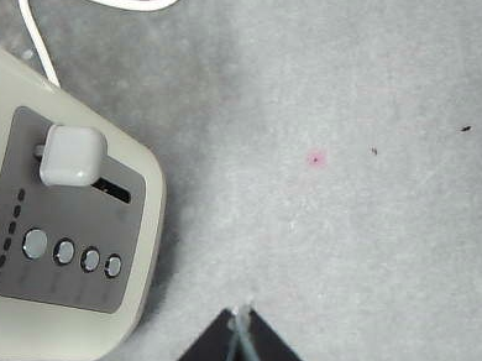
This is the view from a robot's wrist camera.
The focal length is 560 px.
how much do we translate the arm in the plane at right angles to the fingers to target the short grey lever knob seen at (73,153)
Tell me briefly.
About 7.4 cm to the left and 1.0 cm up.

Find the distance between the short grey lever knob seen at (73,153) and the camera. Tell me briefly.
23.6 cm.

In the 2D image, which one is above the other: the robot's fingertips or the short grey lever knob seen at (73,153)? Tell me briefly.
The short grey lever knob seen at (73,153) appears above the robot's fingertips in the 2D image.

